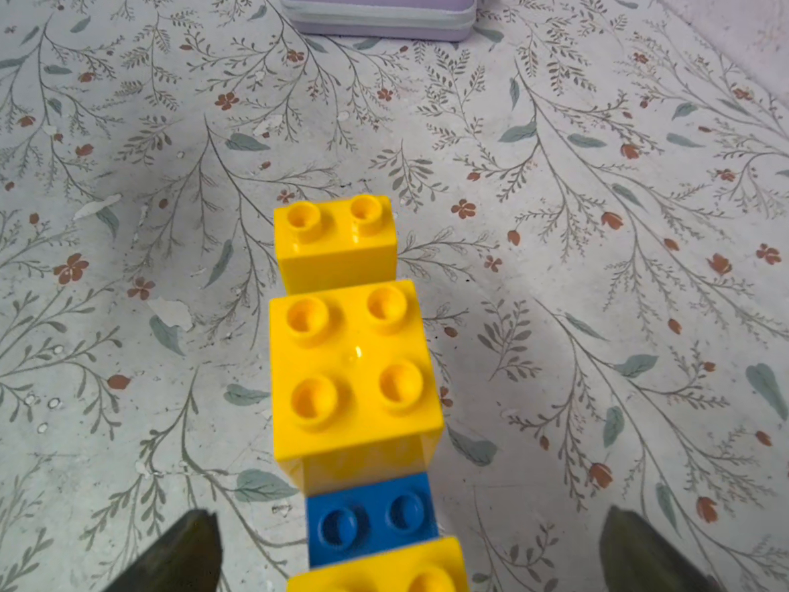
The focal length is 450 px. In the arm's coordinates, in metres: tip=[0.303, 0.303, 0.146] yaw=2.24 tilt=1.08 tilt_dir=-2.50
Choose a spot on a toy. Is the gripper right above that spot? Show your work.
Toy: pixel (371, 519)
Going straight down, the gripper lands at: (415, 540)
Error right in the image ≈ -0.010 m
Error up in the image ≈ 0.004 m
Image right, in the arm's axes = (cos(yaw), sin(yaw)) = (cos(2.24), sin(2.24)) = (-0.620, 0.784)
Image up, in the arm's axes = (-sin(yaw), cos(yaw)) = (-0.784, -0.620)
Move = error right × image right + error up × image up = -0.010 × (-0.620, 0.784) + 0.004 × (-0.784, -0.620) = (0.003, -0.010) m
New position = tip + move = (0.303, 0.303) + (0.003, -0.010) = (0.306, 0.293) m
Length of the move = √(0.003² + (-0.010)²) = 0.010 m
Lined up (within 0.02 m)? 0.010 < 0.02, so yes
